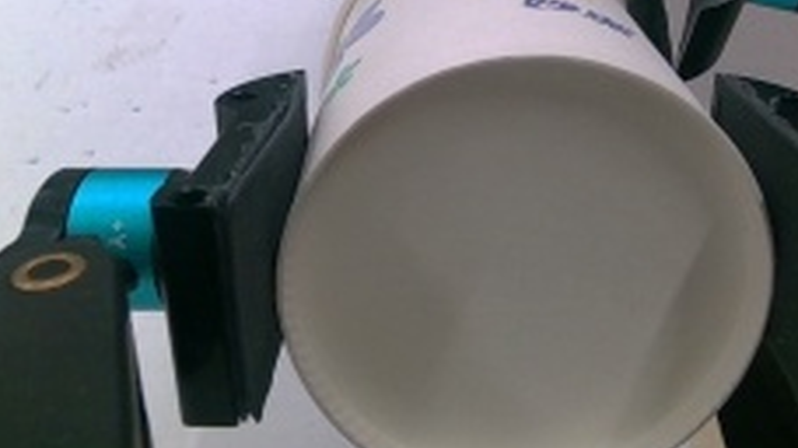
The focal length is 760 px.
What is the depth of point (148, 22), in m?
0.348
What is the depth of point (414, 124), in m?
0.078
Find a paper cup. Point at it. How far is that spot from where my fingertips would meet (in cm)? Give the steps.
Where the fingertips would meet: at (506, 172), depth ≈ 11.4 cm
Paper cup: at (526, 288), depth ≈ 8.2 cm
Forward = object depth - fingertip depth = 8.2 - 11.4 = -3.2 cm
Right of the fingertips ≈ 0.0 cm
Down from the fingertips ≈ 1.1 cm
Distance = √(forward² + right² + down²) = √((-3.2)² + 0.0² + 1.1²) = 3.4 cm
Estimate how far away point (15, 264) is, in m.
0.066
